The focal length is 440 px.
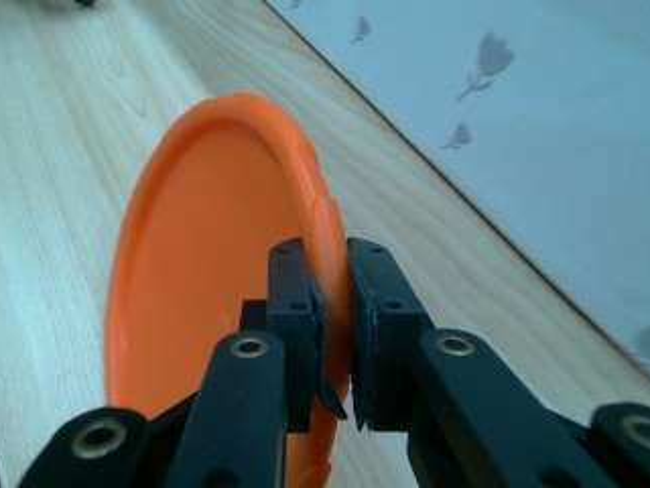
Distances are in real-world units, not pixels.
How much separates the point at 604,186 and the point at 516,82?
5.6 centimetres

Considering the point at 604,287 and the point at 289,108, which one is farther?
the point at 289,108

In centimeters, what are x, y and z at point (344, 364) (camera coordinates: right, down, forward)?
(0.4, 2.4, 8.9)

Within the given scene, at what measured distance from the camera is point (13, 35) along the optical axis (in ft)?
1.052

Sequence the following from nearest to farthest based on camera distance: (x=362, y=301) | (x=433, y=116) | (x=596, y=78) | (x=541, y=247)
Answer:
1. (x=362, y=301)
2. (x=596, y=78)
3. (x=541, y=247)
4. (x=433, y=116)

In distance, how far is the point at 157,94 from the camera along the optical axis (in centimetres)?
29.3

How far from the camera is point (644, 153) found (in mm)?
167

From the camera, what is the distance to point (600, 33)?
0.162m

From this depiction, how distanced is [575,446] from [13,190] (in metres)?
0.289

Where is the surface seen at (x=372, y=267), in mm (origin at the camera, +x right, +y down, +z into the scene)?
(10, 5, 91)

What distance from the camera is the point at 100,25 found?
33.3 cm

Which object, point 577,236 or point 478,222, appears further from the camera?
point 478,222

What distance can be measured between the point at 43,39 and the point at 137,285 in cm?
24.6

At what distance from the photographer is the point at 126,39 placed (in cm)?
32.5

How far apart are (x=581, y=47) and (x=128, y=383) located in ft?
0.737

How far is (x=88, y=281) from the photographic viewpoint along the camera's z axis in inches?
8.48

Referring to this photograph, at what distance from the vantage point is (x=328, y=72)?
1.040 ft

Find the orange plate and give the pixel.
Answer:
(206, 255)
